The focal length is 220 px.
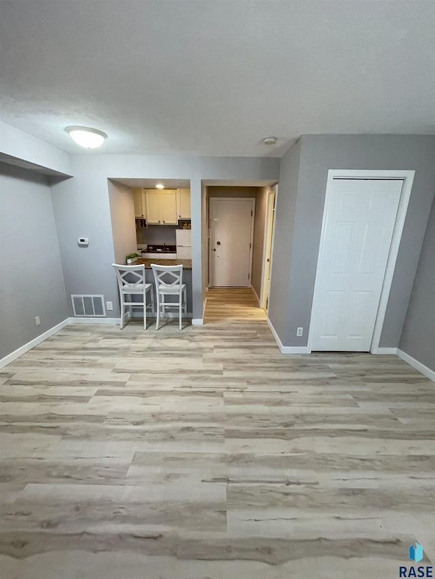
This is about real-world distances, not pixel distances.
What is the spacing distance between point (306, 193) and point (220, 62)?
56.8 inches

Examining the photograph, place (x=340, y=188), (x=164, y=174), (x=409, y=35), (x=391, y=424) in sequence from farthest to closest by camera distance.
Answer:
(x=164, y=174)
(x=340, y=188)
(x=391, y=424)
(x=409, y=35)

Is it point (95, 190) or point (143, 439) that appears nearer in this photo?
point (143, 439)

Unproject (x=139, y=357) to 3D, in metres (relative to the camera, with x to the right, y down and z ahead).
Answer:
(-0.94, 0.82, 2.63)

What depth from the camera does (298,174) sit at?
7.49 ft

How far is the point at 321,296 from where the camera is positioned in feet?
8.52

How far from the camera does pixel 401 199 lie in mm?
2336

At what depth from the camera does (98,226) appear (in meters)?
3.20

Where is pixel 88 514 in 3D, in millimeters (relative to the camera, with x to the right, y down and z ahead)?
(-701, 1224, 1181)

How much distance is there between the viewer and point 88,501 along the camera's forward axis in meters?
1.23

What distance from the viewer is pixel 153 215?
194 inches

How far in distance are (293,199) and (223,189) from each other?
299 cm

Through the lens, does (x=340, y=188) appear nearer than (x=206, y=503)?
No

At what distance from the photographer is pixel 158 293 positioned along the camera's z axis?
3.34 m

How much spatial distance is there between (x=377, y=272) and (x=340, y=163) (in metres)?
1.29

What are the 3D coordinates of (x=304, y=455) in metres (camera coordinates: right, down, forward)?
(0.61, 1.15, 1.51)

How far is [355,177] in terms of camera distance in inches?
89.4

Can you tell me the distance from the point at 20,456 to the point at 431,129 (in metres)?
4.31

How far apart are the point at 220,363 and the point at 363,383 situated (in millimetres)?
1500

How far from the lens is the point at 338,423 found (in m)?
1.77

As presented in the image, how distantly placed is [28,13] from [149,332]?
2.97m

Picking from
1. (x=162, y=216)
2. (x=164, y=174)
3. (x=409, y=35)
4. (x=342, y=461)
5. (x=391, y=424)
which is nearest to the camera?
(x=409, y=35)

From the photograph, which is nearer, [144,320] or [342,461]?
[342,461]
